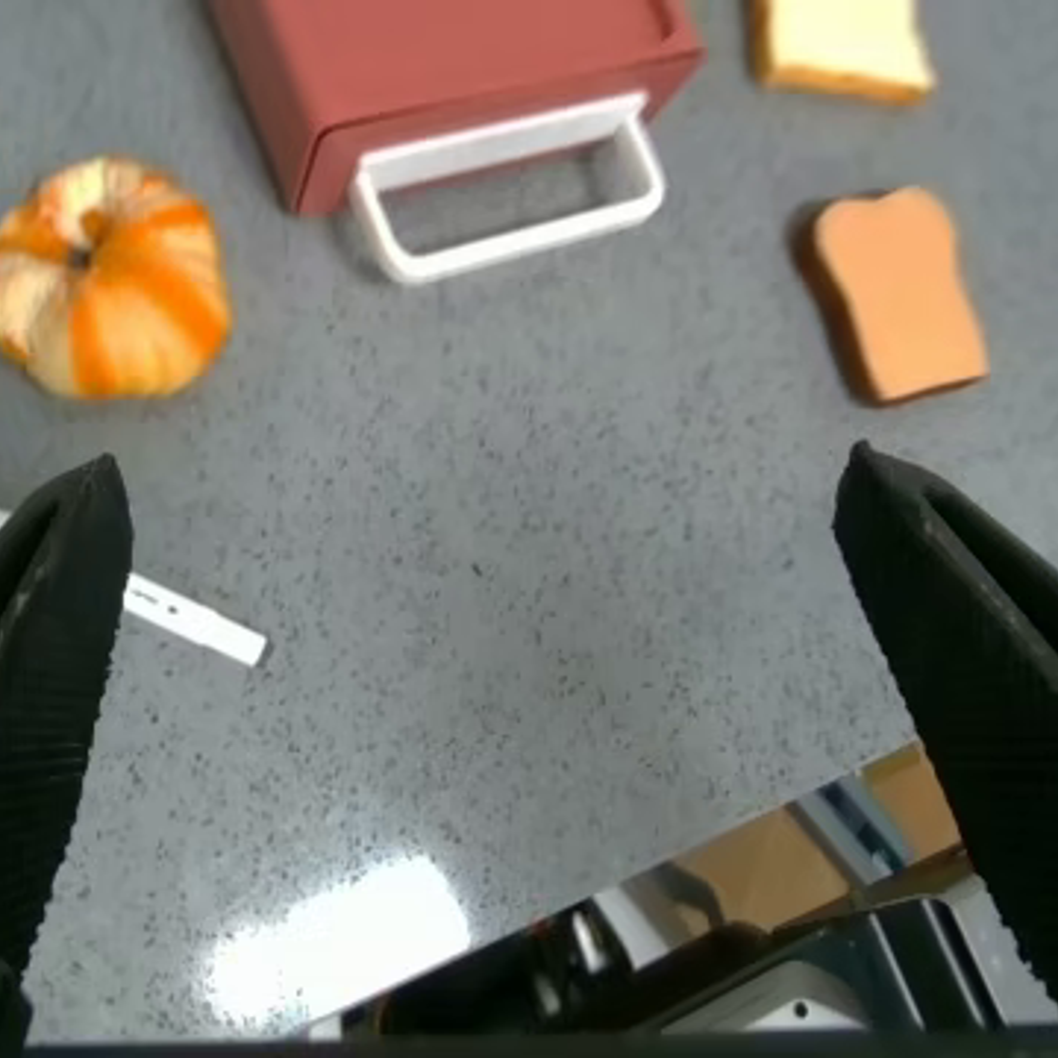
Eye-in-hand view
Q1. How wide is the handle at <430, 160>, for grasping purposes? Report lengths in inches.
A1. That'd be about 2.4 inches.

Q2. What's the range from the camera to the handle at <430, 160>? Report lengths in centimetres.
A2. Its depth is about 42.3 centimetres.

